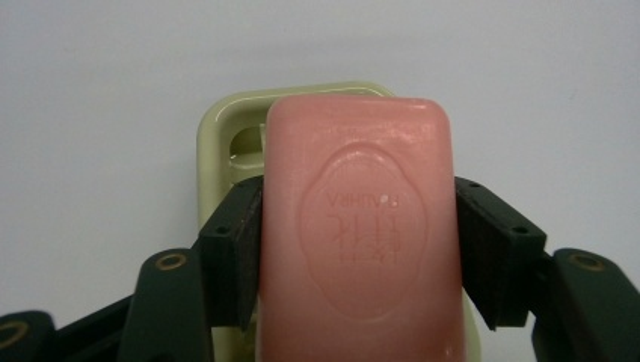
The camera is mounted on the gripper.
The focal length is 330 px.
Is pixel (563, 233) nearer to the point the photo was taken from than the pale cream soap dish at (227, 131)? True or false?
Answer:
false
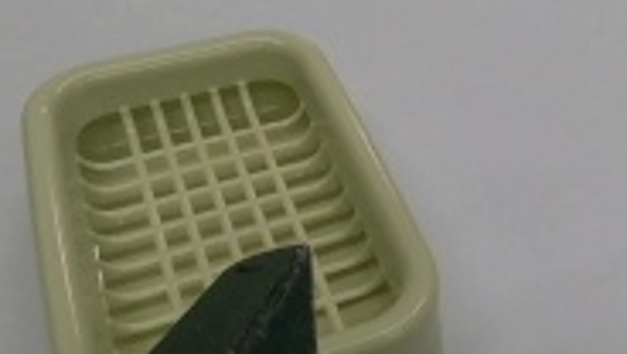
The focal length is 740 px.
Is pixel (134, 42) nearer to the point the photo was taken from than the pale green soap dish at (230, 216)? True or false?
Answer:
false
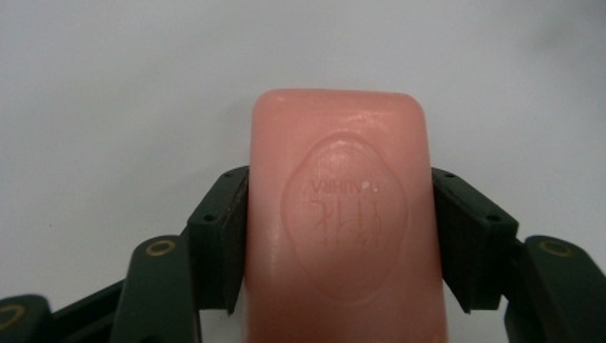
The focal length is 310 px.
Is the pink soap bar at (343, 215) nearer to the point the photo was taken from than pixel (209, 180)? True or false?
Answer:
true
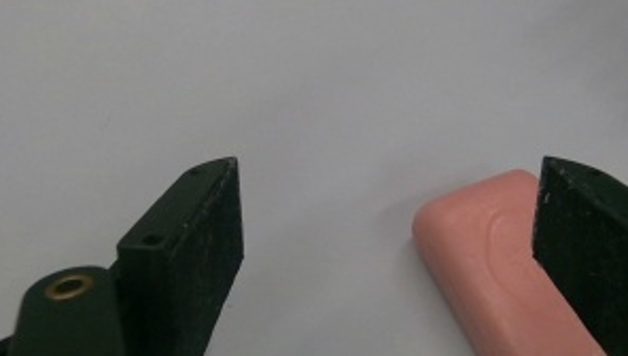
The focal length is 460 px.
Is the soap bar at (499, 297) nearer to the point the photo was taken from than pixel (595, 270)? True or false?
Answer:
false
